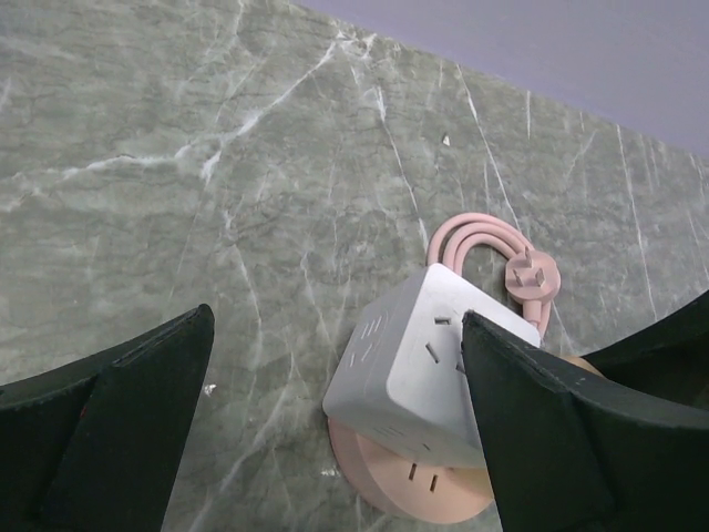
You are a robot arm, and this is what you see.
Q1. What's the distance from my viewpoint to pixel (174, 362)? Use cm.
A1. Around 11.8 cm

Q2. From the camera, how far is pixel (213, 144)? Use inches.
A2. Around 9.6 in

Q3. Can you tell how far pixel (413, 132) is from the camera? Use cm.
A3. Around 32.7 cm

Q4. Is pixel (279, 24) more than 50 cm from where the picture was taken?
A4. No

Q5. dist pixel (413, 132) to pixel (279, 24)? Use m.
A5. Around 0.121 m

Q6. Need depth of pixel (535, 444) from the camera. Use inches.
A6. Around 3.5 in

